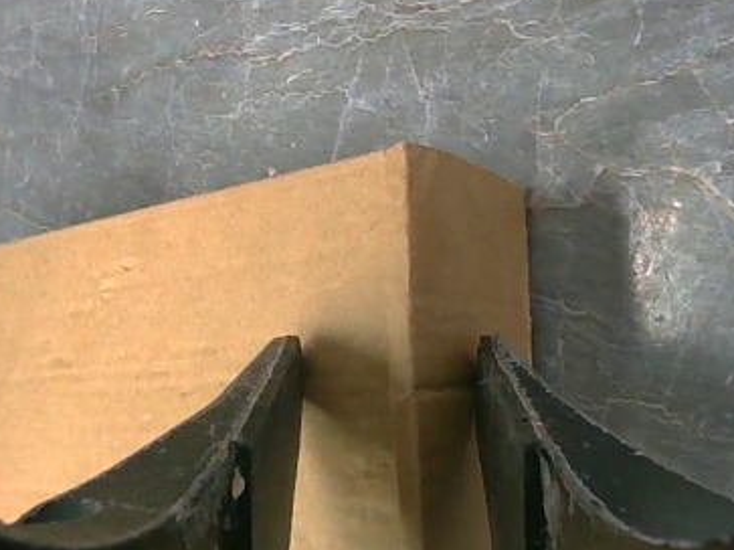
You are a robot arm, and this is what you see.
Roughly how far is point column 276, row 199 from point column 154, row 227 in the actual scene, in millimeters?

Approximately 37 millimeters

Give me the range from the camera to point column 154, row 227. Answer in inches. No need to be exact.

Approximately 7 inches

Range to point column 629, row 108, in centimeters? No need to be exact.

Approximately 16 centimeters

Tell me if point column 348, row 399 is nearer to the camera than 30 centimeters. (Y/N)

Y

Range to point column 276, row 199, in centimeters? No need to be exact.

Approximately 16 centimeters

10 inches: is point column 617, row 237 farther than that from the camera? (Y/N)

N

